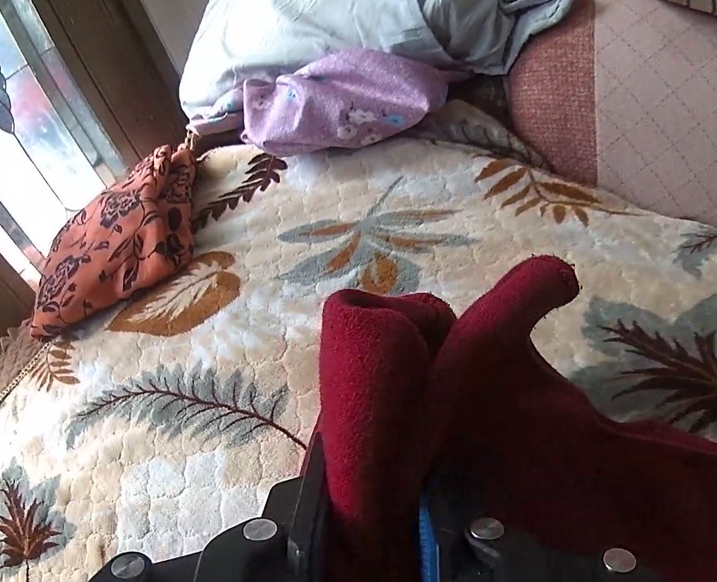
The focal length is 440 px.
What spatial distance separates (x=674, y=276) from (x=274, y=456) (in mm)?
305

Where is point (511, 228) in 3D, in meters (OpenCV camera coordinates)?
(0.123, -0.052, 0.336)

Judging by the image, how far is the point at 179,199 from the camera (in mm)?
476

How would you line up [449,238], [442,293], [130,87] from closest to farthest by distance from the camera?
[442,293] → [449,238] → [130,87]

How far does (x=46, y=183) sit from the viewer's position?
753 millimetres

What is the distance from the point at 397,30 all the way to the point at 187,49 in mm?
779

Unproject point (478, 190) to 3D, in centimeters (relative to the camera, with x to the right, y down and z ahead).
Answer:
(10.6, -9.1, 37.2)

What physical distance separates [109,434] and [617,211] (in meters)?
0.468

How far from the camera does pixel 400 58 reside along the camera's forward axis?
0.378 metres

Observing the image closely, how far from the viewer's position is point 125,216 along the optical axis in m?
0.439

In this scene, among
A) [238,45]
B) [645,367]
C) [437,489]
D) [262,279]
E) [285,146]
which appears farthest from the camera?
[238,45]

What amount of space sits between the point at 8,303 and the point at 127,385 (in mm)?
660

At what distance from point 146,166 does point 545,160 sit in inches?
19.18

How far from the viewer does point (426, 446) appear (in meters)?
0.098

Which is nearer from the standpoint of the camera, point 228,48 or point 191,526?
point 191,526

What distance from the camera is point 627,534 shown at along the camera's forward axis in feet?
0.416

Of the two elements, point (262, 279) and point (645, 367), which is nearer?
point (645, 367)

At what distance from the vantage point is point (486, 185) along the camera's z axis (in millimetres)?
371

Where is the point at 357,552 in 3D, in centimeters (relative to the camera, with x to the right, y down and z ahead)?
(0.0, 5.6, 8.1)

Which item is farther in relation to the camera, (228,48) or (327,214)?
(228,48)

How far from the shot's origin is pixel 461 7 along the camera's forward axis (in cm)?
34.0

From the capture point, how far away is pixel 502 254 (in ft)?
1.048

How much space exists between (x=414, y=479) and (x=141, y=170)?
57.2 cm
